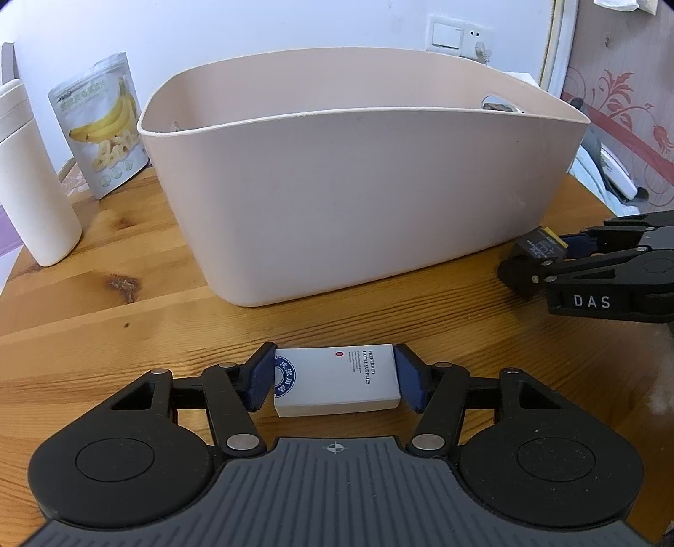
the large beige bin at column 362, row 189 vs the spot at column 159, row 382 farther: large beige bin at column 362, row 189
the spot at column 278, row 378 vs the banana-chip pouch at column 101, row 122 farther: banana-chip pouch at column 101, row 122
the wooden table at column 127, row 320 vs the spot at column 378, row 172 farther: wooden table at column 127, row 320
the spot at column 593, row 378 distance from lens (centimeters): 14.7
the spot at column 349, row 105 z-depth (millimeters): 286
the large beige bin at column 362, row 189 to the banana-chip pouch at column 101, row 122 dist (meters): 0.322
